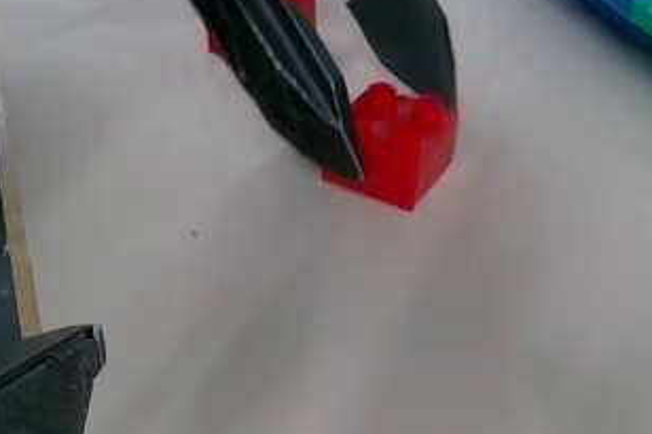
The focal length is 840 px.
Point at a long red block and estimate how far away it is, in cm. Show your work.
Location: (409, 132)
Opposite edges: (376, 199), (412, 98)
Apparent size = sqrt((412 - 376)^2 + (199 - 98)^2) = 107 px
Physical size: about 3.2 cm
Distance from the camera = focal length * physical size / apparent size = 840 * 3.2 / 107 = 25.1 cm
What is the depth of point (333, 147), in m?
0.238
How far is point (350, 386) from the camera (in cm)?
20.2
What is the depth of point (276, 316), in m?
0.218
